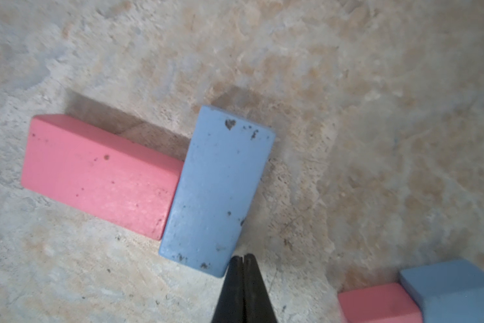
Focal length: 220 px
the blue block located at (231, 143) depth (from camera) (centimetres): 8
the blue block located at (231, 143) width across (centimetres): 3
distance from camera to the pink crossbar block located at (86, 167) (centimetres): 9
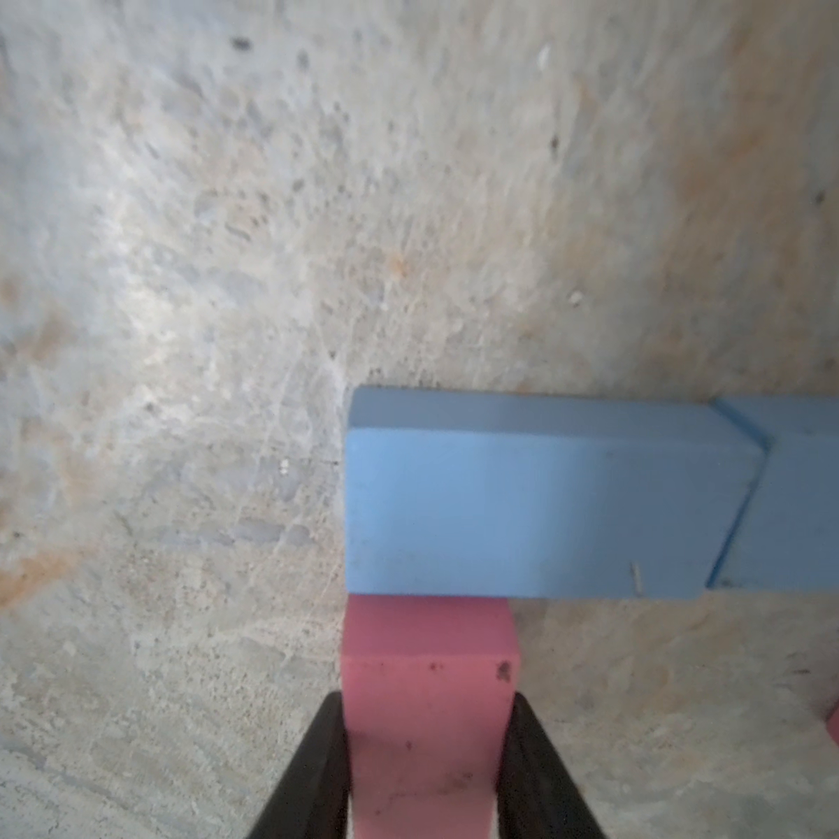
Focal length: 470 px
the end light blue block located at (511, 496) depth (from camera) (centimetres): 7
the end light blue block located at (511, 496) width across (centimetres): 3
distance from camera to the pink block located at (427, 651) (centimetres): 7
